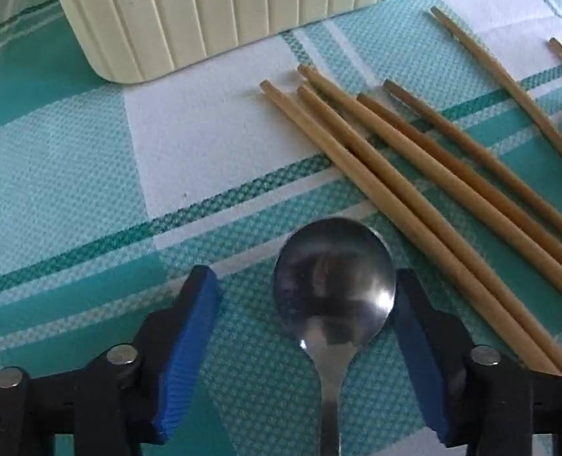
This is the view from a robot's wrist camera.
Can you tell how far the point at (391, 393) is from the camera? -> About 11.1 centimetres.
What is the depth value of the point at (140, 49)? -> About 13.9 centimetres.
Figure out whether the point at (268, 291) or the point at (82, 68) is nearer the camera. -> The point at (268, 291).
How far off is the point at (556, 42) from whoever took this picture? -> About 16.3 centimetres.
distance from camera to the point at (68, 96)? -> About 15.6 centimetres.
